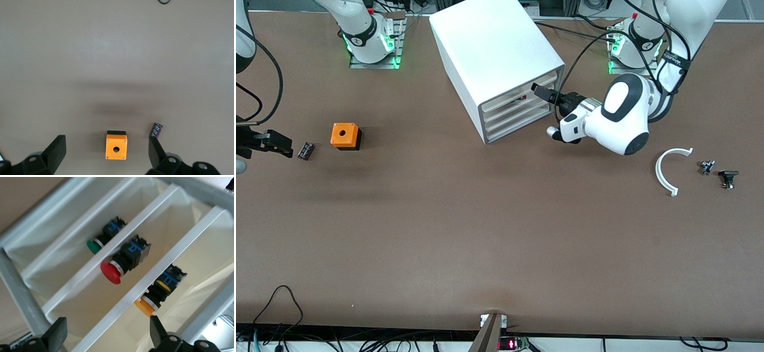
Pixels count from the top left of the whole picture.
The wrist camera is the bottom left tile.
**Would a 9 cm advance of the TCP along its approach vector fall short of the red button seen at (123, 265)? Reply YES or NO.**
NO

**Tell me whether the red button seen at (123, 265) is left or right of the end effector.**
right

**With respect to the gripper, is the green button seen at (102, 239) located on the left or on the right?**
left

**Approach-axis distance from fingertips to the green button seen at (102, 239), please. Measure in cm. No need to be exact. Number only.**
10

